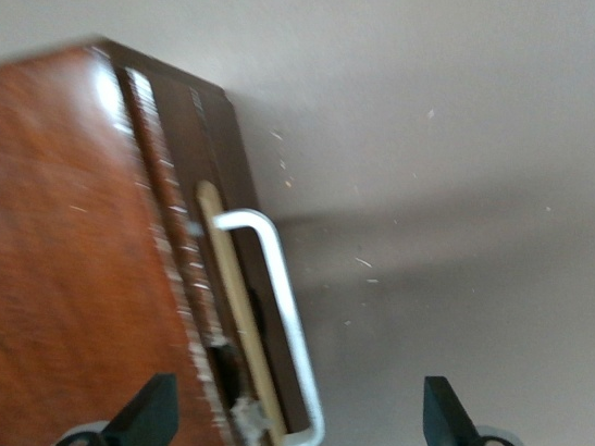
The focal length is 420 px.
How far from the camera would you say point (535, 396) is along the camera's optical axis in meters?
0.423

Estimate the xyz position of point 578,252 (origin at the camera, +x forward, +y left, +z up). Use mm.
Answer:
(389, -270, -29)

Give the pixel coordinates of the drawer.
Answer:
(252,331)

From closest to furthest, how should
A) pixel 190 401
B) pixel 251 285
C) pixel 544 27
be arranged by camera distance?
pixel 190 401 < pixel 251 285 < pixel 544 27

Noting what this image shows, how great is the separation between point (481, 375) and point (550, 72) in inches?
11.75

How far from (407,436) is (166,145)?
1.318 feet

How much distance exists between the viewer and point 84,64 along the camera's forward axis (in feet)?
0.594

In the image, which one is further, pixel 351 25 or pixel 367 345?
pixel 367 345

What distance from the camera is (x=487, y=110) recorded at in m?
0.368

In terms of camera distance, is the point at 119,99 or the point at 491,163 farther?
the point at 491,163

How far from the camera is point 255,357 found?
24.9 cm

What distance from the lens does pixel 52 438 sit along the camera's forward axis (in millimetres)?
220

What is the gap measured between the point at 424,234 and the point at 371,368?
0.150 meters

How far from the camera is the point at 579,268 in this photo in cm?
39.2

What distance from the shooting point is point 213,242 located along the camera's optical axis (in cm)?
23.7

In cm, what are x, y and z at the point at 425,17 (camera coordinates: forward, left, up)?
(35.6, -10.9, 17.4)

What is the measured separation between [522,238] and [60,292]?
377 millimetres

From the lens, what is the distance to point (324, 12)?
0.361 m
